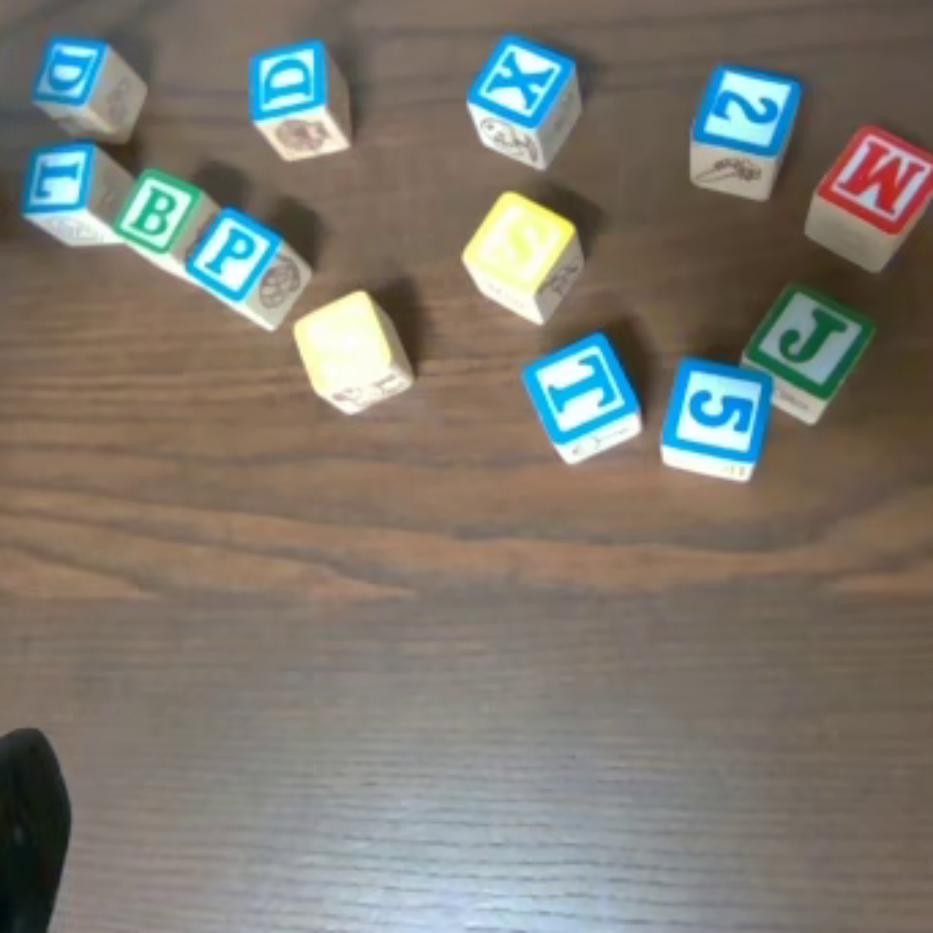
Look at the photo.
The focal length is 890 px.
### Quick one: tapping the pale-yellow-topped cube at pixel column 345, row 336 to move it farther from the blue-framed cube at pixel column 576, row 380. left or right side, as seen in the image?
right

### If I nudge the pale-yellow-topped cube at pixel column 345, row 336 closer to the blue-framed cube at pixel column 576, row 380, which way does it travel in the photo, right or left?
right

